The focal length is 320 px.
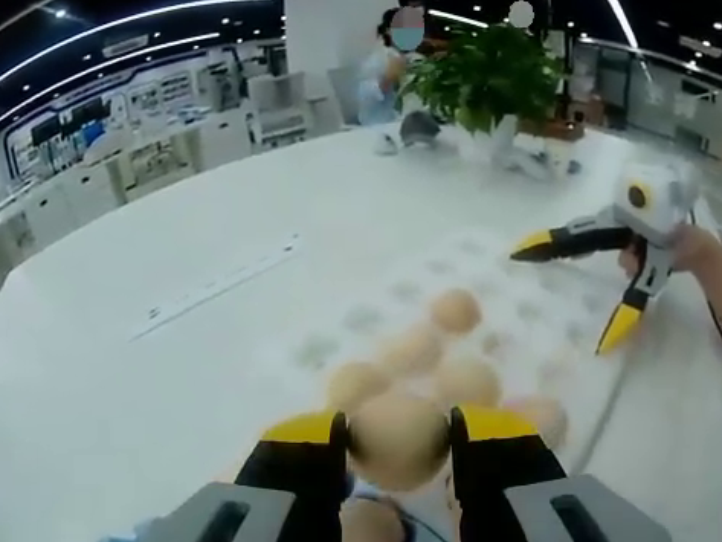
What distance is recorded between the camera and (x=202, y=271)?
0.406 meters

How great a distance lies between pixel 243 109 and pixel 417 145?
6.673ft

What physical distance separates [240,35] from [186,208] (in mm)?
5304

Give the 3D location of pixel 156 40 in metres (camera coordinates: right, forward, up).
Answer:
(-3.625, 3.606, 3.814)

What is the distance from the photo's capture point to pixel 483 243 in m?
0.352

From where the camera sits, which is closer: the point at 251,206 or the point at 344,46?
the point at 251,206

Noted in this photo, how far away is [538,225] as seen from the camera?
16.89 inches

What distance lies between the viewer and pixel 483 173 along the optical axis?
24.78 inches

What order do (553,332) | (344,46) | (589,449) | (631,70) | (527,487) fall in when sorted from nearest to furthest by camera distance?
(527,487)
(589,449)
(553,332)
(344,46)
(631,70)

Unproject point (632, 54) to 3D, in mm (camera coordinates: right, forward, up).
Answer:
(4553, 3056, 3729)

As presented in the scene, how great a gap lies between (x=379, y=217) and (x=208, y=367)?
32.5 cm

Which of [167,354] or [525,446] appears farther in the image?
[167,354]

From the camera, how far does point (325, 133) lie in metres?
2.697

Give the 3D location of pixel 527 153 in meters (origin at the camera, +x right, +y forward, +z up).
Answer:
(0.374, 0.629, 0.267)

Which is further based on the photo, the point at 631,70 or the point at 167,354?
the point at 631,70

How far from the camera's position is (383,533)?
0.391ft

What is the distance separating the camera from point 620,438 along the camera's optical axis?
0.159 m

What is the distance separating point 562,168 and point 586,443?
64.8 centimetres

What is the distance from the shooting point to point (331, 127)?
268.9 cm

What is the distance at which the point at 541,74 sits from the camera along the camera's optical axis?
49.3 centimetres

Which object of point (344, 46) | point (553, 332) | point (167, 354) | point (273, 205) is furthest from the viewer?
point (344, 46)

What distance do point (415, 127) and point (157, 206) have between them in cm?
70.0

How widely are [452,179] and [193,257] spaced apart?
491 millimetres
